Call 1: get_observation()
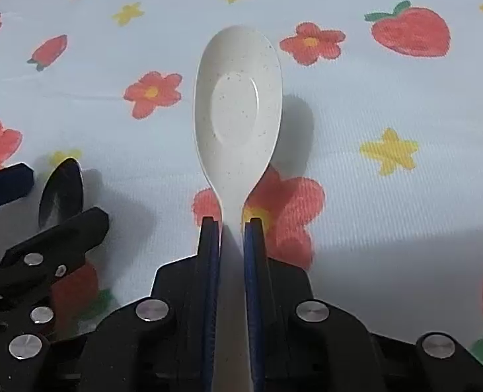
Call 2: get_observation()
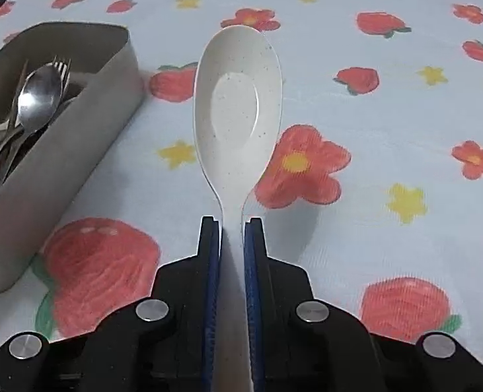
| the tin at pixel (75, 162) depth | 24.2 cm |
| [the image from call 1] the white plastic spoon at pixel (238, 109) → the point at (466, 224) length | 10.4 cm |
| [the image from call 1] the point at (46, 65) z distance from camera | 25.5 cm |
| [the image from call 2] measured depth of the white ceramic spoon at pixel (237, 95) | 14.1 cm |
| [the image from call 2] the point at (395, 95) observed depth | 28.5 cm |
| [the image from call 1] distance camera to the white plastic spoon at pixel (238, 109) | 14.1 cm |
